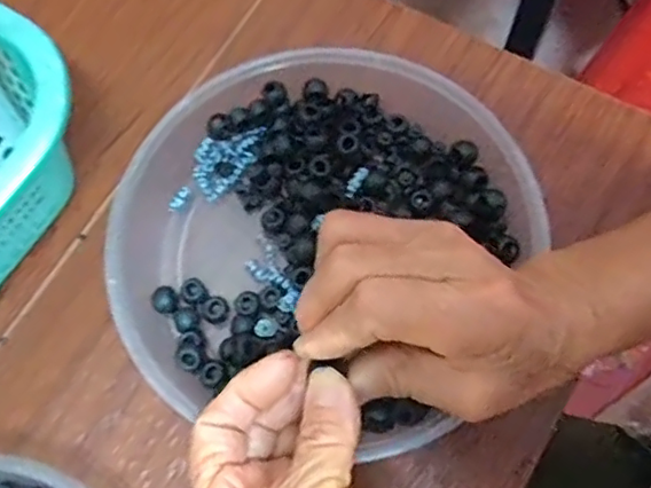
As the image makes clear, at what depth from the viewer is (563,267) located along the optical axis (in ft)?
0.946

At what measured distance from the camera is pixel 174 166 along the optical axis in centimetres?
38.6

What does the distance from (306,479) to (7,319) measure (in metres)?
0.244

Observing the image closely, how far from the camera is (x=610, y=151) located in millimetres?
413

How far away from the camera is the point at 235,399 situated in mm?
252

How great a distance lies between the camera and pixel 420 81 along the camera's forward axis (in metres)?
0.376

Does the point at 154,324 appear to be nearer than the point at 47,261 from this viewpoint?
Yes

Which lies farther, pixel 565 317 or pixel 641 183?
pixel 641 183

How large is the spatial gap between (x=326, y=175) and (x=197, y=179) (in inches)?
3.17

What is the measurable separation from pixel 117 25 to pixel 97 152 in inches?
3.88

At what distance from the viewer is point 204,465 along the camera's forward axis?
0.240m

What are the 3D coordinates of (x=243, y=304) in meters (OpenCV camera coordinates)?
(-0.046, 0.033, 0.362)

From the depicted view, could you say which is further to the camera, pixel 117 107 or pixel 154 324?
pixel 117 107

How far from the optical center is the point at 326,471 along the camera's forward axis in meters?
0.228

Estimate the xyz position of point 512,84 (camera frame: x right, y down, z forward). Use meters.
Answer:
(0.119, -0.102, 0.425)

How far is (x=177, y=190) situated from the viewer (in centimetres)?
39.1

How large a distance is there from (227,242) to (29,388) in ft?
0.467

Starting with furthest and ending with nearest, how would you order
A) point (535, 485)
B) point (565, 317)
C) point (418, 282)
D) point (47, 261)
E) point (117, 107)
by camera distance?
1. point (535, 485)
2. point (117, 107)
3. point (47, 261)
4. point (565, 317)
5. point (418, 282)

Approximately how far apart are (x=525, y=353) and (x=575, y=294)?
53 mm

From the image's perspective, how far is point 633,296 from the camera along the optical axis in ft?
0.919

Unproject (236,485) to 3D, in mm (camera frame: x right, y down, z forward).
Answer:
(-32, 87, 235)

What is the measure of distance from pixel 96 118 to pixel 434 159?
0.224m

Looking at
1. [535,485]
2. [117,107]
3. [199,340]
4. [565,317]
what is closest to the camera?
[565,317]
